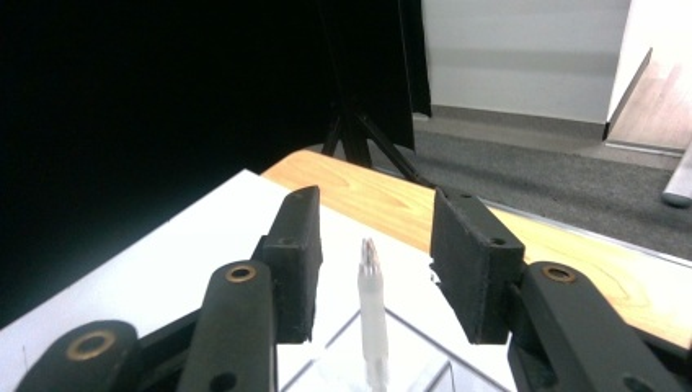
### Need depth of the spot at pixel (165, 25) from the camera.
About 83.1 centimeters.

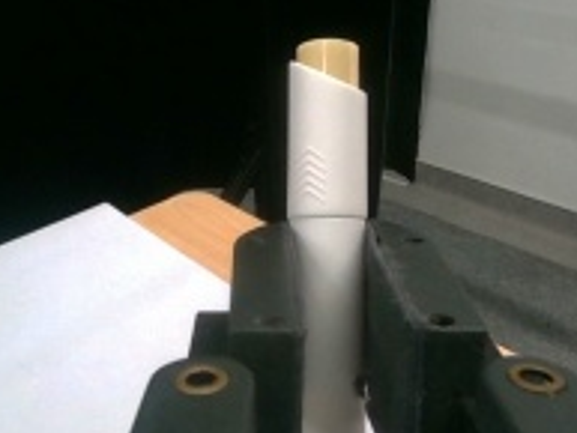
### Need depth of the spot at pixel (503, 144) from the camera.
About 172.5 centimeters.

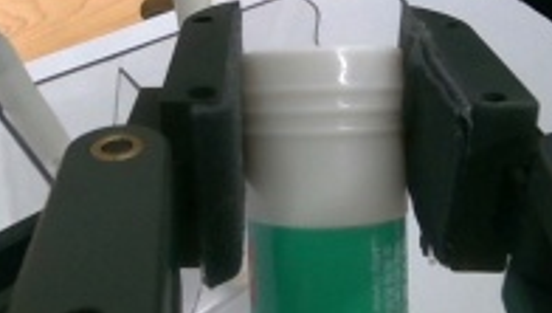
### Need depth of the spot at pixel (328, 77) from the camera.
About 9.7 centimeters.

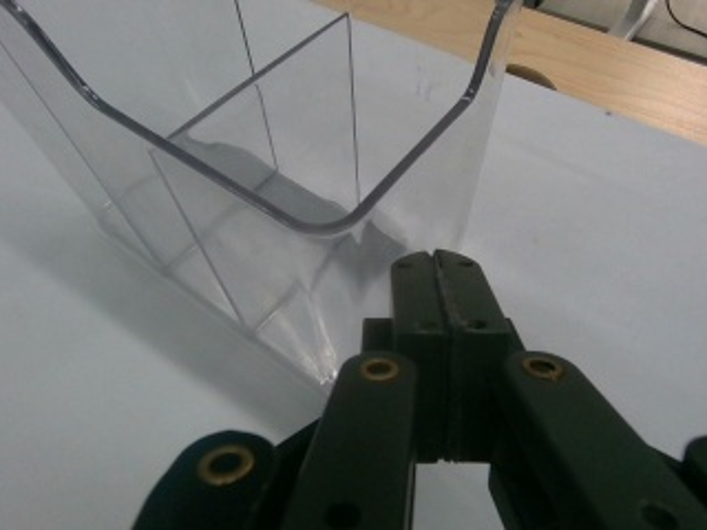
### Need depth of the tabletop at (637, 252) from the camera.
About 17.0 centimeters.

